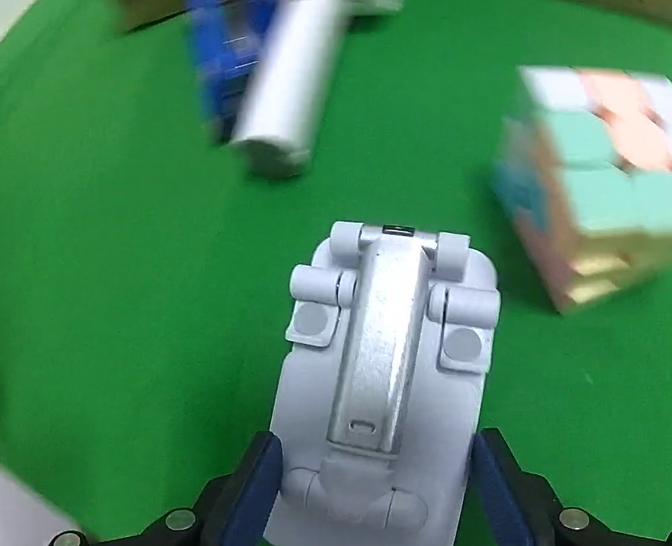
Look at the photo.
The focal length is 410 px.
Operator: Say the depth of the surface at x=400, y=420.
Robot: approx. 10.6 cm
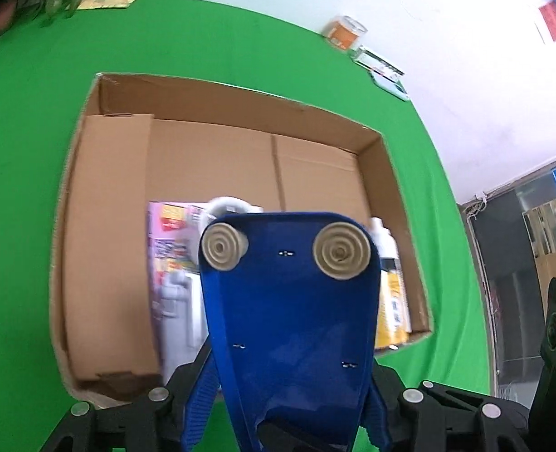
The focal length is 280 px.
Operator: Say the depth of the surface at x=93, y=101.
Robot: approx. 23.6 cm
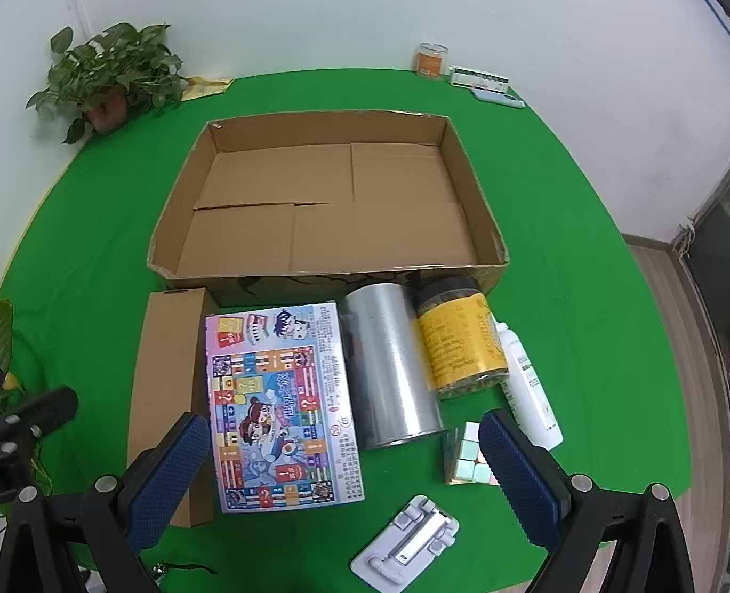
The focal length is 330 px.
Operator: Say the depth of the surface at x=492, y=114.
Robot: approx. 67.2 cm
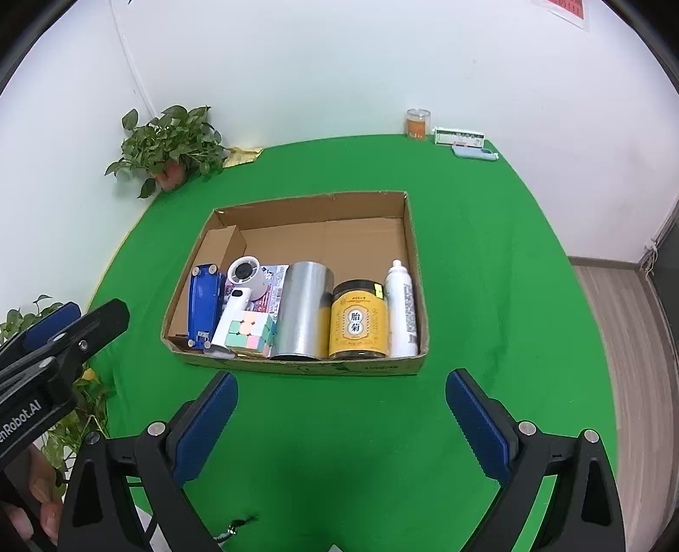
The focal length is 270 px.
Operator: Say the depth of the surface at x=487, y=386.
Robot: approx. 35.4 cm
